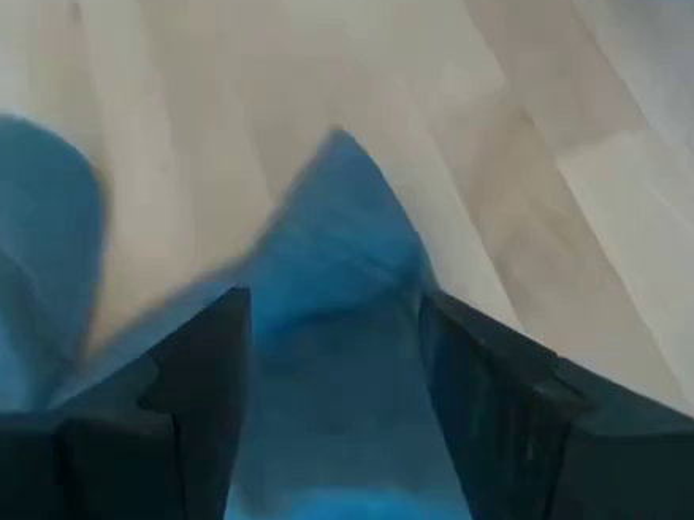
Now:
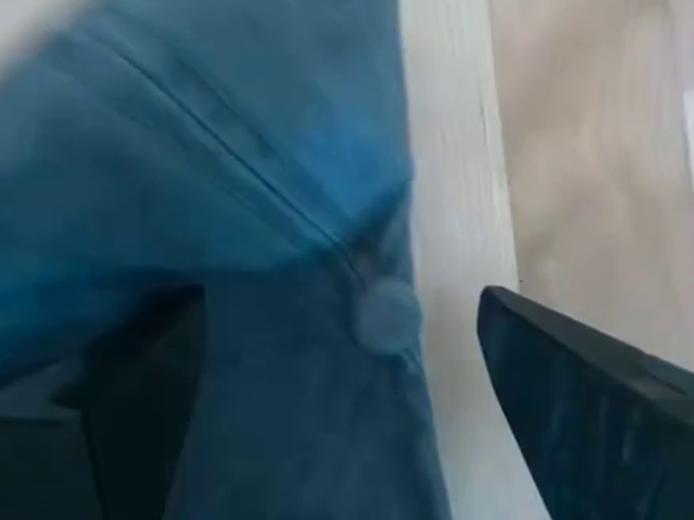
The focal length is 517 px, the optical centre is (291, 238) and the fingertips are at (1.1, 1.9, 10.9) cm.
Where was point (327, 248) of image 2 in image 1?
[396, 293]
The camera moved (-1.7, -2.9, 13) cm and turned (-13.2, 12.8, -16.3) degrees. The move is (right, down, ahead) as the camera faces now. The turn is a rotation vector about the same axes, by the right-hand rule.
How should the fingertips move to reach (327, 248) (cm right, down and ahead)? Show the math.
In image 1: (396, 293)
Lens distortion: small
With the camera's turn undone = (396, 293) rotated by (13.2, -12.8, 16.3) degrees = (278, 185)
Shift in y = 185 − 248 = -63 px
Pixels from centre = 185 − 238 = -53 px
Depth = (focal length × move down − pixels from centre × move ahead) ÷ shift = (517 × (-2.9) − (-53) × 13) ÷ (-63) = (-1499.3 − (-689)) ÷ (-63) = -810.3 ÷ (-63) = 12.9 cm
Right of the camera = (x − centre x) × depth ÷ focal length = (327 − 291) × 12.9 ÷ 517 = 0.9 cm
Down from the camera = (y − centre y) × depth ÷ focal length = (248 − 238) × 12.9 ÷ 517 = 0.2 cm
Offset = (right, down, depth) − fingertips = (0.9, 0.2, 12.9) − (1.1, 1.9, 10.9) = (-0.2, -1.7, 2.0) cm
Between the fingers? no
